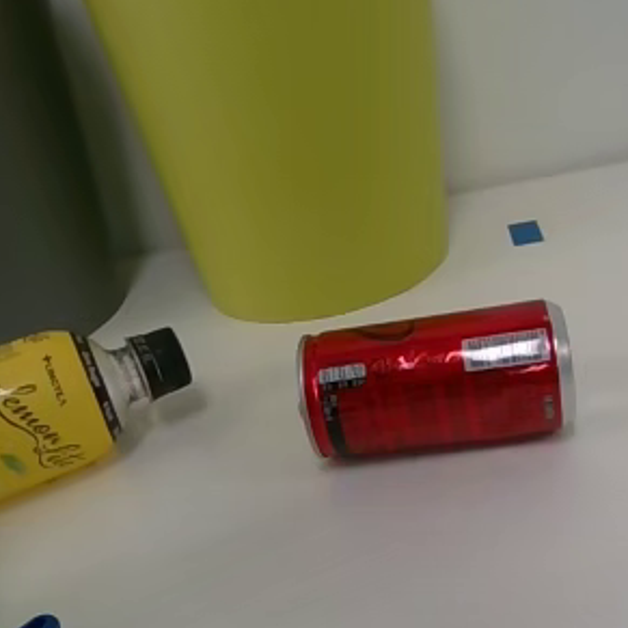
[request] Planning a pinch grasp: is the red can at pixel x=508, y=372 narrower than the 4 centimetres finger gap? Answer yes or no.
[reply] no
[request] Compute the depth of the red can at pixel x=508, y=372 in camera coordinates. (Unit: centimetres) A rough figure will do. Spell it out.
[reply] thirty-two centimetres
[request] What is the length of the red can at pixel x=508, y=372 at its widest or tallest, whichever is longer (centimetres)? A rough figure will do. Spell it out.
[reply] ten centimetres
